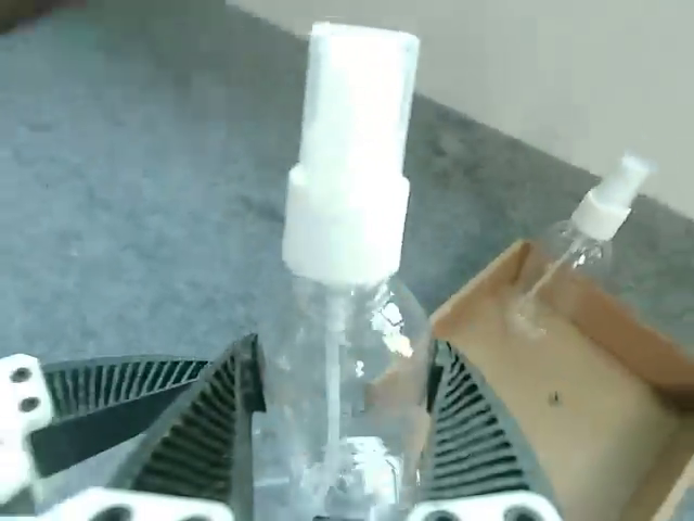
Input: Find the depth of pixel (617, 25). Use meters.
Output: Pixel (617, 25) sits about 0.342 m away.
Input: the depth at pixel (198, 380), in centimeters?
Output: About 10.4 cm from the camera.
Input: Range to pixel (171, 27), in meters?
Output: I'd say 0.542 m.
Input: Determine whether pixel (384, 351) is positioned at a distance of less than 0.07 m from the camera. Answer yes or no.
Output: no
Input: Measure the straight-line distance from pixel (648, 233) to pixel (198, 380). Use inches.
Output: The distance is about 15.3 in.
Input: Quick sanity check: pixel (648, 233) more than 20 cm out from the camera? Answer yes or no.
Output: yes
